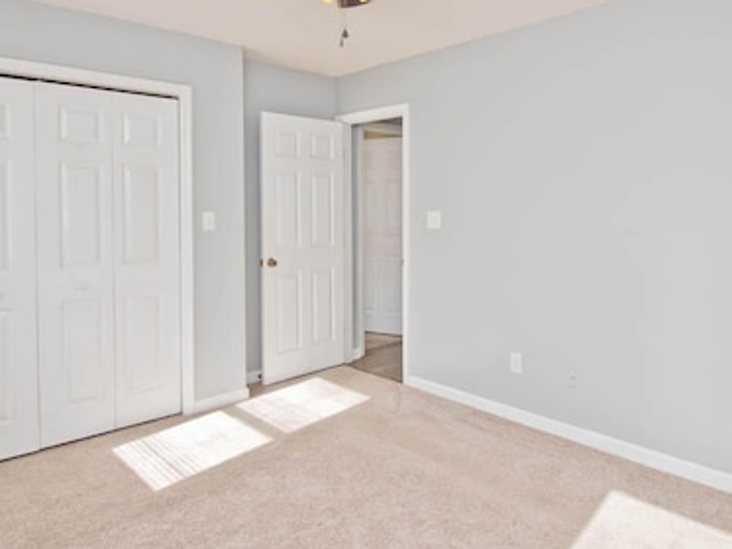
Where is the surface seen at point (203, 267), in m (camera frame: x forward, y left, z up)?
(3.73, 1.02, 0.07)

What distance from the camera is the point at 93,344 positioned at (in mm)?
3400

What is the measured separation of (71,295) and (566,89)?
2990 millimetres

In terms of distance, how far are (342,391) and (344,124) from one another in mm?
2080

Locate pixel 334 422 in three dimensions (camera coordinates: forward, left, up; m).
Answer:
(3.47, 0.16, -0.88)

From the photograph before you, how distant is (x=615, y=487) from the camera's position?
2.54m

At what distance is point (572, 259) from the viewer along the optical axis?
297 centimetres

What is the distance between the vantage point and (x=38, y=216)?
3138mm

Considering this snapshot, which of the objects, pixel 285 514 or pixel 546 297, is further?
pixel 546 297

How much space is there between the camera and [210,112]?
3.63m

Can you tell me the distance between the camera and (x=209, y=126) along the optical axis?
3.63 metres

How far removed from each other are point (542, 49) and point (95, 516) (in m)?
3.17

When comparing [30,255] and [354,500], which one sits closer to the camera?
[354,500]

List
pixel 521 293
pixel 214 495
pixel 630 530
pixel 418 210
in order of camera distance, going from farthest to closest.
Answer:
pixel 418 210
pixel 521 293
pixel 214 495
pixel 630 530

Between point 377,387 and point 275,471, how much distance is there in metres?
1.31

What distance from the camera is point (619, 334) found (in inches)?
110

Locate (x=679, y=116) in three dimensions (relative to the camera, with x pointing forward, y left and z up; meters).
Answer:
(2.42, -1.53, 0.77)

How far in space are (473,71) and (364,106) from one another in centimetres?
112

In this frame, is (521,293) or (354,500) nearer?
(354,500)

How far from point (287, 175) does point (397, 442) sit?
6.85ft

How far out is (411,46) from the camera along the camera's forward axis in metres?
3.55

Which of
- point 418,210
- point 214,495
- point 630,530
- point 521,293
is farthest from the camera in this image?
point 418,210

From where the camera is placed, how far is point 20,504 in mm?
2751
